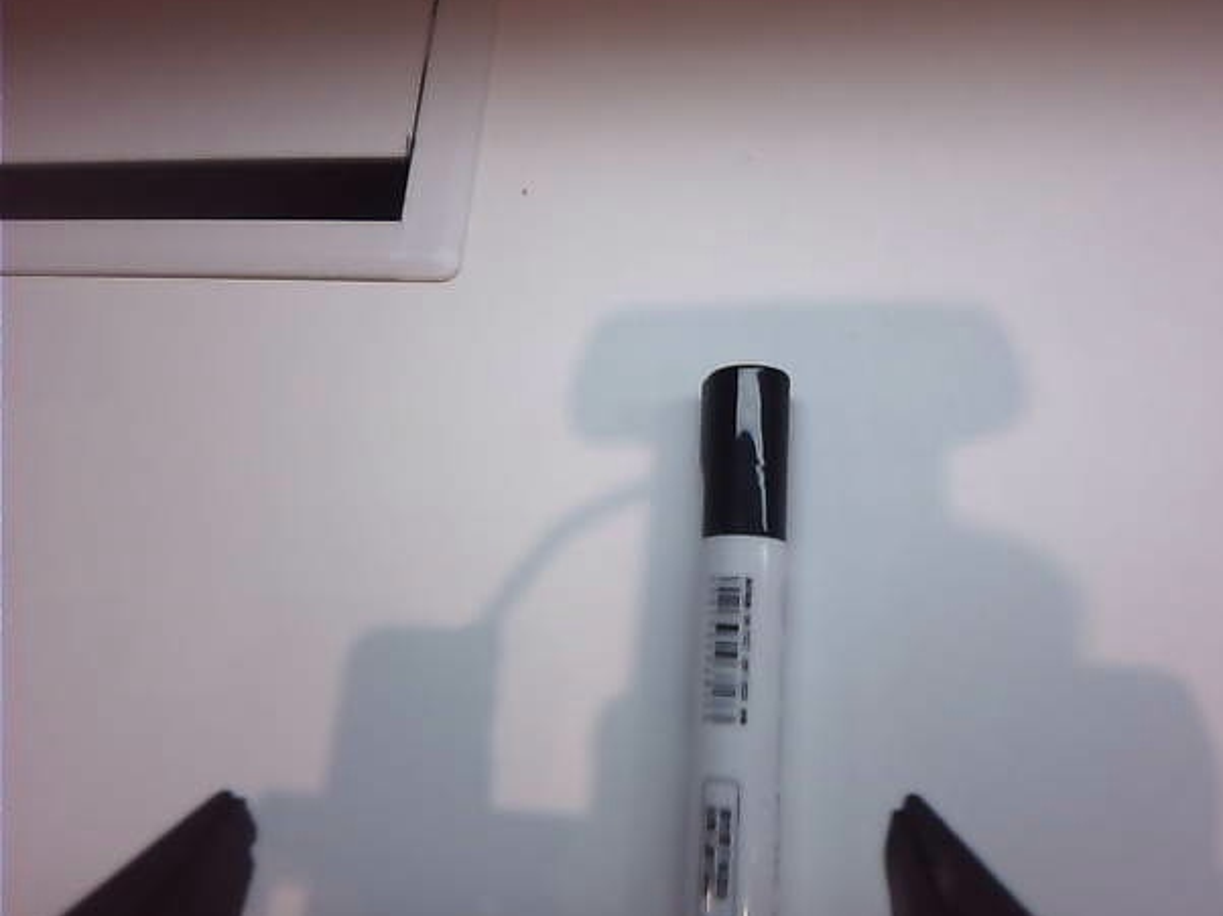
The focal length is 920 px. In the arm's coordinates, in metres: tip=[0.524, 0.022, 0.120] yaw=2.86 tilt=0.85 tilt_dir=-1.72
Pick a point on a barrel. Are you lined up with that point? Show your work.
Barrel: pixel (732, 679)
Going straight down, the gripper lands at: (673, 798)
Gap right in the picture ~ 0.012 m
Gap up in the picture ~ 0.020 m
Picture right, in the arm's axes = (cos(yaw), sin(yaw)) = (cos(2.86), sin(2.86)) = (-0.961, 0.278)
Picture up, in the arm's axes = (-sin(yaw), cos(yaw)) = (-0.278, -0.961)
Move = gap right * picture right + gap up * picture up = 0.012 * (-0.961, 0.278) + 0.020 * (-0.278, -0.961) = (-0.017, -0.016) m
New position = tip + move = (0.524, 0.022) + (-0.017, -0.016) = (0.507, 0.006) m
Length of the move = sqrt((-0.017)**2 + (-0.016)**2) = 0.023 m
Lined up (within 0.02 m)? 0.023 >= 0.02, so no
